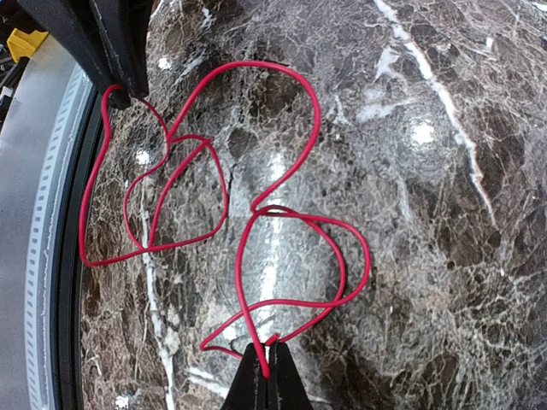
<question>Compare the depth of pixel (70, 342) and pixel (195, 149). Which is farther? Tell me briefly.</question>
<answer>Pixel (70, 342) is the more distant one.</answer>
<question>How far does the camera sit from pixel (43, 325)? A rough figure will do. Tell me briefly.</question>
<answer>Looks like 200 millimeters.</answer>
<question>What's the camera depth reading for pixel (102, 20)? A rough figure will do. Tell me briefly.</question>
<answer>Somewhere near 93 millimeters.</answer>
